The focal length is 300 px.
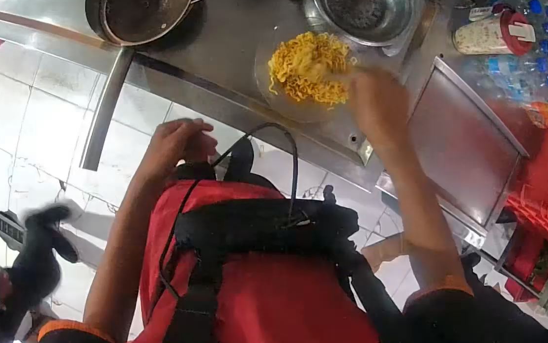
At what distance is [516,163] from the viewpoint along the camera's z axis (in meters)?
0.694

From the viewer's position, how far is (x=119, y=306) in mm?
318

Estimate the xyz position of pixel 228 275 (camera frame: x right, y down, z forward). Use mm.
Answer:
(-46, 105, 291)

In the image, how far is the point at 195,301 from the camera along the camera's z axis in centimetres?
25.3

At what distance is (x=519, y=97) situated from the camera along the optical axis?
0.576m

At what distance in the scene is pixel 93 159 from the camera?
404mm

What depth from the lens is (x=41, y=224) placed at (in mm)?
1302

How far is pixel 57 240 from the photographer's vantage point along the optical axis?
1.334 meters

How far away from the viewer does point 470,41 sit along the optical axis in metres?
0.498

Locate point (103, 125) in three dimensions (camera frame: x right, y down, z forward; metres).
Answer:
(-0.265, -0.077, 0.415)

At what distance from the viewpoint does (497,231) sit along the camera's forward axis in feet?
5.948

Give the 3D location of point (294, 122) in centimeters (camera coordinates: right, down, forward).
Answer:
(3.8, -8.9, 54.8)
